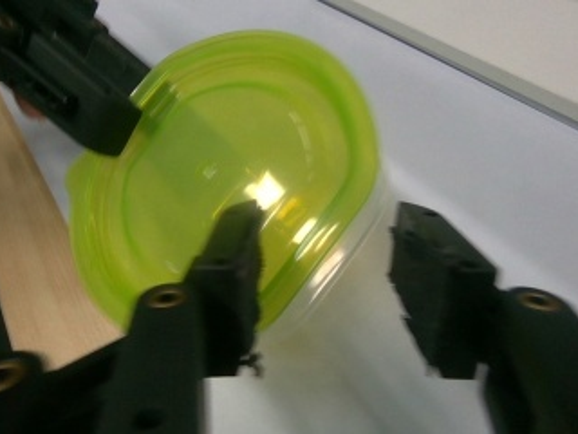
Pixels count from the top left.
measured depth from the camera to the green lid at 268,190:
12.8 centimetres
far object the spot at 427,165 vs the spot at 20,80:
the spot at 427,165
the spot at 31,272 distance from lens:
21.6 centimetres
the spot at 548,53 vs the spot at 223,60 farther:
the spot at 548,53
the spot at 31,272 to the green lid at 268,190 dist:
16.6 centimetres
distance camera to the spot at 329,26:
27.6 centimetres
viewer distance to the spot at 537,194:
17.8 centimetres
